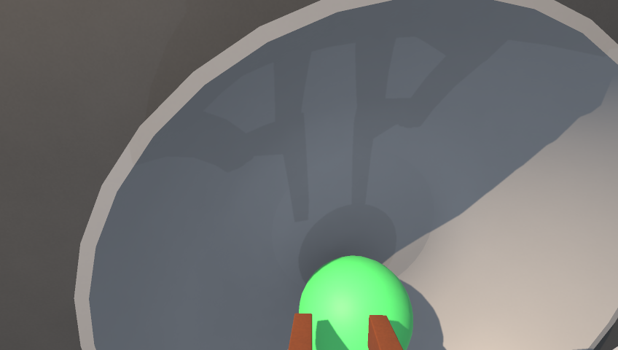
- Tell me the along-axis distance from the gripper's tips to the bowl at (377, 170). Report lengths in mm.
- Approximately 36 millimetres.
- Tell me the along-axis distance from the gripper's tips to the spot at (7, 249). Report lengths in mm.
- Approximately 20 millimetres.
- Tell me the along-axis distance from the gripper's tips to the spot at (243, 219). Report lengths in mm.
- Approximately 28 millimetres.
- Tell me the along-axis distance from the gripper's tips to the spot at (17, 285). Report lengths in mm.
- Approximately 24 millimetres.
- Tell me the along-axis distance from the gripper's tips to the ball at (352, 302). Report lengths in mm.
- Approximately 7 millimetres.
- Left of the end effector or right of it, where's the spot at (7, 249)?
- Should be left.
